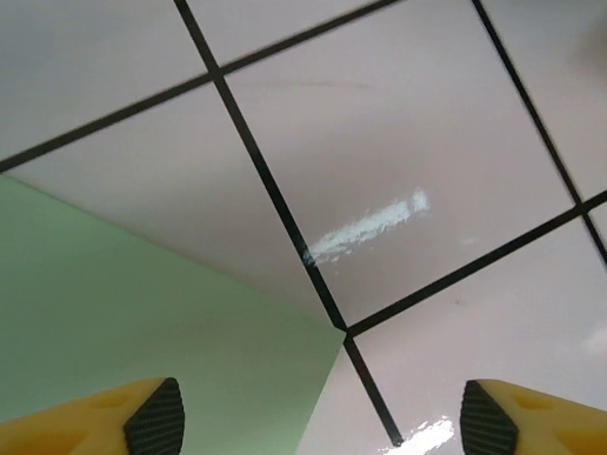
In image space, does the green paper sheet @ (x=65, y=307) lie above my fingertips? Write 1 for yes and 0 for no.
1

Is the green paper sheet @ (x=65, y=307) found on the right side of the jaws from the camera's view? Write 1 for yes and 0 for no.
0

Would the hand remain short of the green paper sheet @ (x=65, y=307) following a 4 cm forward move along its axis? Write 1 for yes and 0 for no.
1

